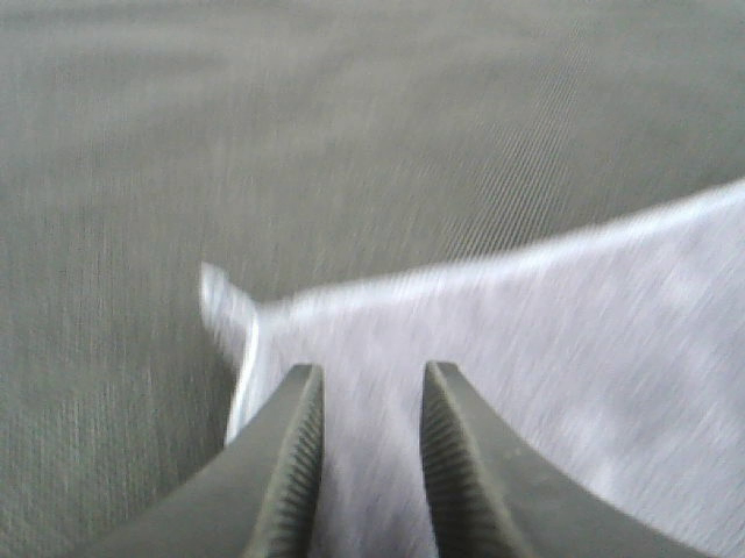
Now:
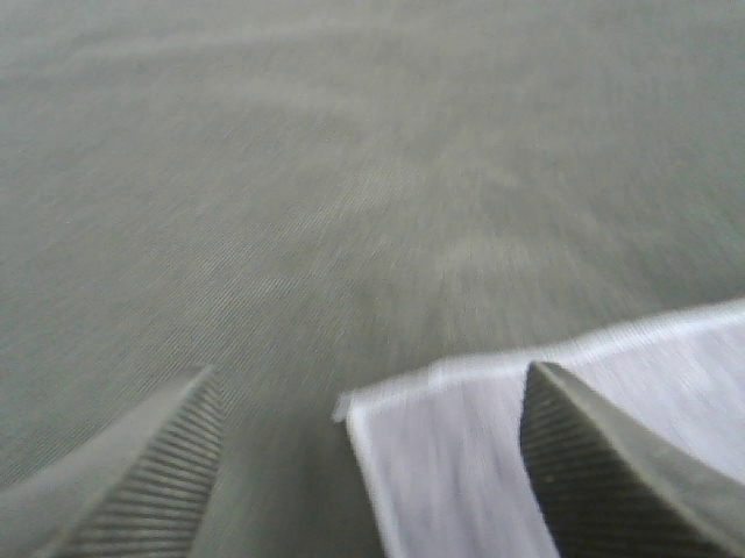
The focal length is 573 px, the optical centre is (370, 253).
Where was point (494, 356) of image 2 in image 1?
[382, 274]
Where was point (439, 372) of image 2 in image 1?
[293, 300]
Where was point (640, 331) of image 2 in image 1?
[599, 234]
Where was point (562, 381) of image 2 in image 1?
on the gripper
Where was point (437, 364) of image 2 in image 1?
[290, 289]
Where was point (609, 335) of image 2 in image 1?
[554, 240]
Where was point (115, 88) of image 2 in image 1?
out of view
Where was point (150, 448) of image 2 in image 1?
on the gripper
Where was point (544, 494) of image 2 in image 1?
on the gripper
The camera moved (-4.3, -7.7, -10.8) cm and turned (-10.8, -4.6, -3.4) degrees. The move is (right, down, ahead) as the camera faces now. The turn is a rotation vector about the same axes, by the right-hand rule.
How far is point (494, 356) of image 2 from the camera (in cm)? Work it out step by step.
Match in image 1: (382, 274)
Lens distortion: small
With the camera's turn undone = (382, 274) rotated by (10.8, 4.6, 3.4) degrees = (431, 167)
Shift in y = 167 - 356 = -189 px
Pixels from centre = 167 - 253 = -86 px
Depth = (focal length · move down - pixels from centre · move ahead) / shift = (573 · (-7.7) - (-86) · (-10.8)) / (-189) = (-4412.1 - 928.8) / (-189) = -5340.9 / (-189) = 28.3 cm
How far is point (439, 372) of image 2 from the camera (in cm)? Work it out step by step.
Match in image 1: (293, 300)
Lens distortion: small
With the camera's turn undone = (293, 300) rotated by (10.8, 4.6, 3.4) degrees = (340, 188)
Shift in y = 188 - 372 = -184 px
Pixels from centre = 188 - 253 = -65 px
Depth = (focal length · move down - pixels from centre · move ahead) / shift = (573 · (-7.7) - (-65) · (-10.8)) / (-184) = (-4412.1 - 702) / (-184) = -5114.1 / (-184) = 27.8 cm
